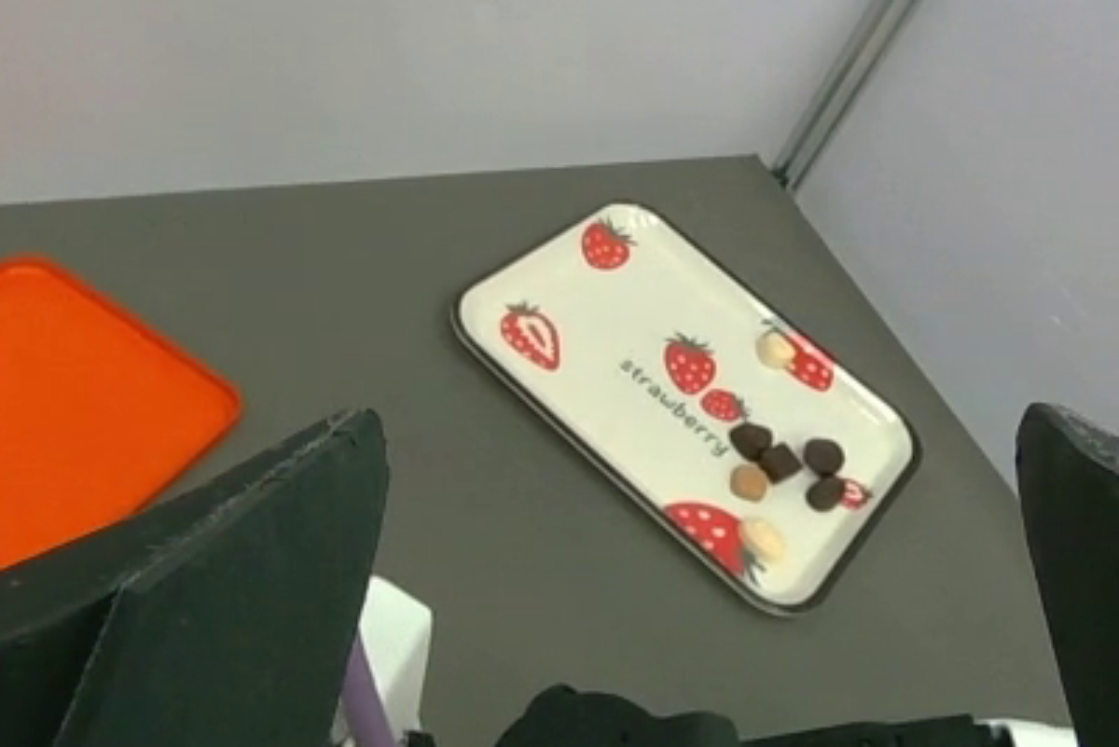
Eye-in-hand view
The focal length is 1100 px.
Operator: Swinging the camera to the left, is the orange lid lost from view later or earlier than the middle of the current shot?
A) later
B) earlier
Robot: A)
Operator: If I flick the orange lid sideways toward whichever left-or-right border of the image is closest, does it go right or left?
A) left
B) right
Robot: A)
